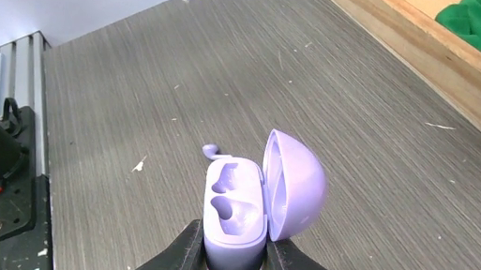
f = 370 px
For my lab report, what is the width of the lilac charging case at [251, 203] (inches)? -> 1.8 inches.
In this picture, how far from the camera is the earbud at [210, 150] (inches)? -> 14.2 inches.
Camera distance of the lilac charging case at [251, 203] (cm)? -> 12.3 centimetres.
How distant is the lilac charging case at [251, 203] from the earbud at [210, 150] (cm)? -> 24.4 centimetres.
